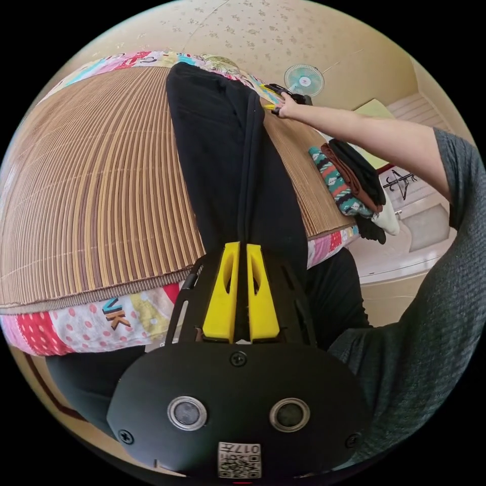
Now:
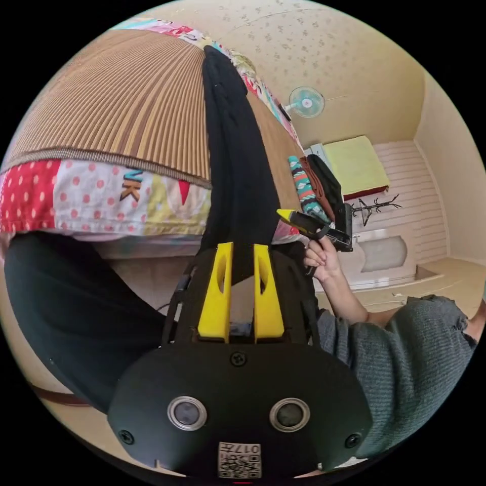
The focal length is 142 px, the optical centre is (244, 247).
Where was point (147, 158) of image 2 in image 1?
[114, 280]
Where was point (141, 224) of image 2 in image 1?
[145, 338]
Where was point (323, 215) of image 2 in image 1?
[364, 210]
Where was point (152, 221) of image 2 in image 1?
[154, 333]
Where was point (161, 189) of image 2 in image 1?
[147, 306]
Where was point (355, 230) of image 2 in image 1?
[395, 206]
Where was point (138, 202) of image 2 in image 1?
[131, 326]
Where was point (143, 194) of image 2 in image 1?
[131, 319]
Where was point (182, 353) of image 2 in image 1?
on the gripper
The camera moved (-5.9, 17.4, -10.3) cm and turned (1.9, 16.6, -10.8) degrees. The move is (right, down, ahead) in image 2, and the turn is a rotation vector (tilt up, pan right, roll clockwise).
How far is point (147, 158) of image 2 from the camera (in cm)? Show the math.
Match in image 1: (114, 280)
Lens distortion: too large to triangulate
Depth by eye ≈ 19.2 cm
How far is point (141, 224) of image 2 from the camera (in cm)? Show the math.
Match in image 1: (145, 338)
Lens distortion: too large to triangulate
Depth by eye ≈ 22.5 cm
